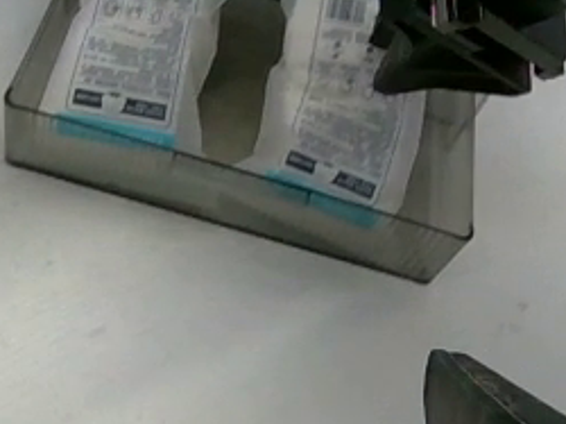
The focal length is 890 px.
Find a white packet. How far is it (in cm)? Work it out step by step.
Position in the image: (134, 57)
Endpoints: (77, 12), (217, 48)
Apparent span = √((217 − 77)² + (48 − 12)²) = 145 px
Actual span ≈ 7.4 cm
Distance from the camera = focal length × actual span ÷ apparent span = 890 × 7.4 ÷ 145 = 45.4 cm
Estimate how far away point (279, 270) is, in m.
0.467
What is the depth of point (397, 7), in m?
0.331
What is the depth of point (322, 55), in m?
0.456
